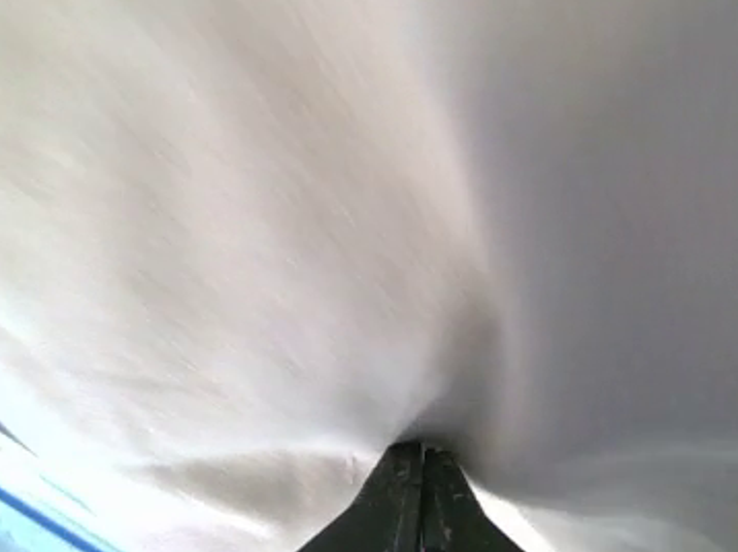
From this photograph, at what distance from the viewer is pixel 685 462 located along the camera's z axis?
4.73 inches

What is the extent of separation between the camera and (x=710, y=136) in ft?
0.302

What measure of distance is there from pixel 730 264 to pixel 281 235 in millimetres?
65

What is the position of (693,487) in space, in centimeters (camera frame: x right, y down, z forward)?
(5.3, 3.4, 12.5)

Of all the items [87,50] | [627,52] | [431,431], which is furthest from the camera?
[431,431]

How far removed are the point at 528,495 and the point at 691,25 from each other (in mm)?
82

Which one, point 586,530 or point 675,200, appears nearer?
point 675,200

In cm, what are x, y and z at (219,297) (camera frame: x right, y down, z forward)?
(-2.4, 0.4, 13.3)

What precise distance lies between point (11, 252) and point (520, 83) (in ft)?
0.281

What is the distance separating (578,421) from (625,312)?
2.2 centimetres

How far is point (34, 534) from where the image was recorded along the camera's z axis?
362mm

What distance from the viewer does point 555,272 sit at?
0.356ft

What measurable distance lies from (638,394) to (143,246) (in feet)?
0.260

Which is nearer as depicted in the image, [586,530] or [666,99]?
[666,99]

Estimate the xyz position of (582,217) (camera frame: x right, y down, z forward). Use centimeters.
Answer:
(2.7, -0.7, 10.3)

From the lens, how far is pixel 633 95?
9.1cm

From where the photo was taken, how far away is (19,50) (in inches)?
4.59

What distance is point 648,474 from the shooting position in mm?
124

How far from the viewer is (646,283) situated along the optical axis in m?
0.105

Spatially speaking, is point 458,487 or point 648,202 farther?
point 458,487

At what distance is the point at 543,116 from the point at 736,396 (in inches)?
1.98

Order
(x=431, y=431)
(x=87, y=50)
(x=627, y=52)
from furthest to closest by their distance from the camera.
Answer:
(x=431, y=431) > (x=87, y=50) > (x=627, y=52)

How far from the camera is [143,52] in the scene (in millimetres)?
113
